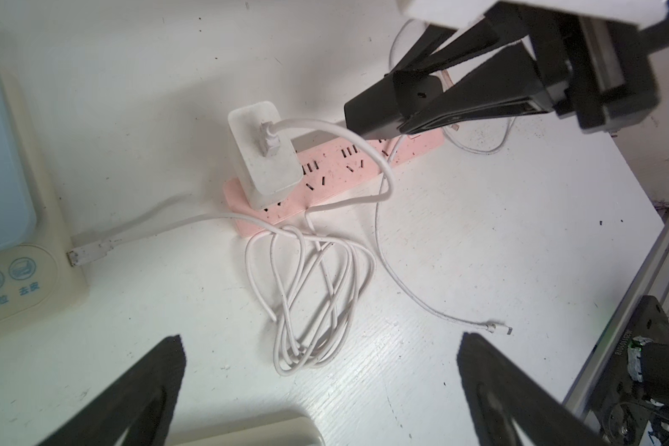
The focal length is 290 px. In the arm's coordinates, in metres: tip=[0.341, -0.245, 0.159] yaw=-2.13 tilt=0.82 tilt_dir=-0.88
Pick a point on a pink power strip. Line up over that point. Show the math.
Pink power strip: at (338, 166)
Where the gripper would land: (265, 310)
Gap right in the picture ≈ 0.055 m
Gap up in the picture ≈ 0.112 m
Picture right, in the arm's axes = (cos(yaw), sin(yaw)) = (cos(-2.13), sin(-2.13)) = (-0.531, -0.848)
Picture up, in the arm's axes = (-sin(yaw), cos(yaw)) = (0.848, -0.531)
Move = gap right × picture right + gap up × picture up = 0.055 × (-0.531, -0.848) + 0.112 × (0.848, -0.531) = (0.066, -0.106) m
Target = tip + move = (0.341, -0.245) + (0.066, -0.106) = (0.407, -0.351) m
Length of the move = √(0.066² + (-0.106)²) = 0.125 m
Lined up already (within 0.02 m)? 0.125 ≥ 0.02, so no
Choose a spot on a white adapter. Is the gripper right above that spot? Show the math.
White adapter: at (270, 173)
Where the gripper would land: (265, 310)
Gap right in the picture ≈ -0.012 m
Gap up in the picture ≈ 0.080 m
Picture right, in the arm's axes = (cos(yaw), sin(yaw)) = (cos(-2.13), sin(-2.13)) = (-0.531, -0.848)
Picture up, in the arm's axes = (-sin(yaw), cos(yaw)) = (0.848, -0.531)
Move = gap right × picture right + gap up × picture up = -0.012 × (-0.531, -0.848) + 0.080 × (0.848, -0.531) = (0.074, -0.032) m
Target = tip + move = (0.341, -0.245) + (0.074, -0.032) = (0.415, -0.277) m
Length of the move = √(0.074² + (-0.032)²) = 0.081 m
Lined up (within 0.02 m)? 0.081 ≥ 0.02, so no
